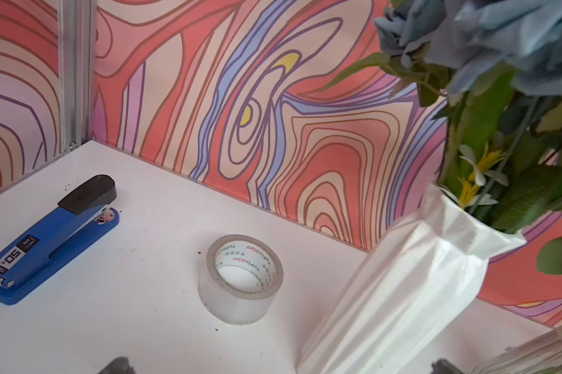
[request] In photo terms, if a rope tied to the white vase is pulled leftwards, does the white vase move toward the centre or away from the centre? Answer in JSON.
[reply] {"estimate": "toward the centre"}
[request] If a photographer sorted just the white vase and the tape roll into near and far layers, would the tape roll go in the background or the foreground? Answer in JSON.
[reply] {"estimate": "the background"}
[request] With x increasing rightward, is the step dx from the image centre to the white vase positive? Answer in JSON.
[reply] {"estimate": "yes"}
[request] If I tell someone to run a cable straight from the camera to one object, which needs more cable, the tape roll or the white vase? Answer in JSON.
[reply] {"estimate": "the tape roll"}
